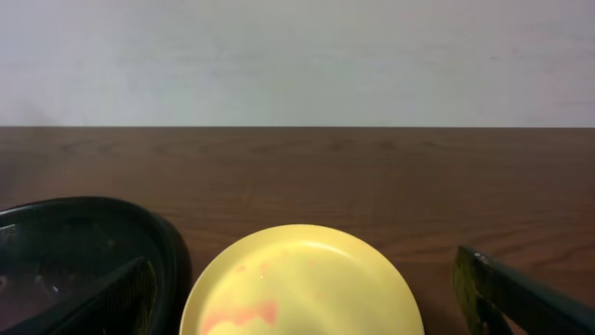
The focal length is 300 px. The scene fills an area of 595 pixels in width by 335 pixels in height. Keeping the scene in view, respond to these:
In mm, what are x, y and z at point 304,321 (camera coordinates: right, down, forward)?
(8, 133, 258)

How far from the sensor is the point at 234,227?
0.37 metres

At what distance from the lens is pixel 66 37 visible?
57.6cm

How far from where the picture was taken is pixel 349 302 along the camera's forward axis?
272 mm

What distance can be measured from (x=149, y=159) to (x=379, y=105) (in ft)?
1.45

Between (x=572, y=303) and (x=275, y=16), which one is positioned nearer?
(x=572, y=303)

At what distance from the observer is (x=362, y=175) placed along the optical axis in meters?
0.47

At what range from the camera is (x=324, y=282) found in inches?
11.41

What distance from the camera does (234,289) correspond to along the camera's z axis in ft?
0.93

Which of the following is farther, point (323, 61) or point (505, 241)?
point (323, 61)

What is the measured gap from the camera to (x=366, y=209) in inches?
15.49

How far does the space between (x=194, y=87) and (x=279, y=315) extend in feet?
1.59

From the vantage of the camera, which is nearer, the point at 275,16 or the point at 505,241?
the point at 505,241

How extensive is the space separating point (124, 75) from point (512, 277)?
27.37 inches

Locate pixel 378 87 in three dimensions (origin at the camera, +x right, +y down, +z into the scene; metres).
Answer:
(0.160, -0.150, 0.572)

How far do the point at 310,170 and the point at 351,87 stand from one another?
203 millimetres

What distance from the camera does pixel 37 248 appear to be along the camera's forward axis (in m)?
0.34

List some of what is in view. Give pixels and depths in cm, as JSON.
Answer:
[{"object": "yellow plate", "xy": [302, 283], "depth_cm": 29.1}]
